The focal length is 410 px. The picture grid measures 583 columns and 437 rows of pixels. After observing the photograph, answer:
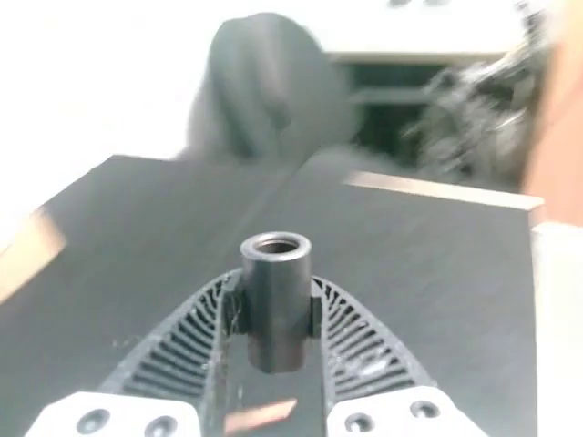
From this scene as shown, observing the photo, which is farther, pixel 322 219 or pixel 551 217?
pixel 551 217

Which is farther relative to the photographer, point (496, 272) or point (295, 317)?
point (496, 272)

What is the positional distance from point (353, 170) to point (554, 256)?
0.80 meters

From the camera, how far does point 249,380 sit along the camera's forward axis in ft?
1.08

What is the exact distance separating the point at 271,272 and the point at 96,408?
1.97 inches

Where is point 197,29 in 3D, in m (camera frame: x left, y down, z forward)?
(0.170, -0.347, 0.786)

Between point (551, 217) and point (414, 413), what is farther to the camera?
point (551, 217)

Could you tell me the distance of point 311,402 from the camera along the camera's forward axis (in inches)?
12.31

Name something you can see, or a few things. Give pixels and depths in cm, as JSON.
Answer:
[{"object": "black sleeve", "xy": [275, 274], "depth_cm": 10.9}]

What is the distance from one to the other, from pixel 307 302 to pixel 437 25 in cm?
105.4

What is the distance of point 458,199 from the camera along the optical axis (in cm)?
47.6

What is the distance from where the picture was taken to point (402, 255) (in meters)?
0.42

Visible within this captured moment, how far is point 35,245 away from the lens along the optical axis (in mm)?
438

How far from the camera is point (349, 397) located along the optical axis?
8.3 centimetres

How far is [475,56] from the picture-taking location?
2.816 feet

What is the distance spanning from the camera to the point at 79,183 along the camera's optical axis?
571 millimetres

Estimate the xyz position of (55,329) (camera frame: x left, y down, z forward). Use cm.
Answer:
(21.5, 10.8, 38.5)
